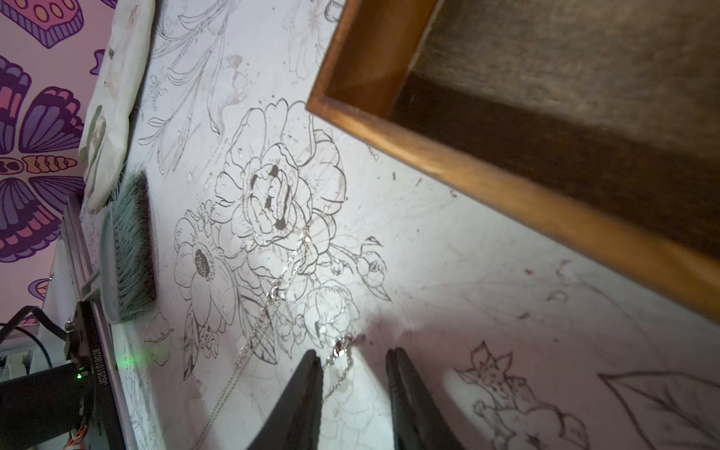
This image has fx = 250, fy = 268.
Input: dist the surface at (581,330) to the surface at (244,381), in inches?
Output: ~6 inches
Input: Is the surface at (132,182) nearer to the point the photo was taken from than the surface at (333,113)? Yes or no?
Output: no
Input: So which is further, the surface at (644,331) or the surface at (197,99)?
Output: the surface at (197,99)
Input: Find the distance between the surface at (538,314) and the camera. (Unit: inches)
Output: ~3 inches
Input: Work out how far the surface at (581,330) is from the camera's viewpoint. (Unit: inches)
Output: ~3 inches
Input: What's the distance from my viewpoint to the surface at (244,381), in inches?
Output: ~6 inches
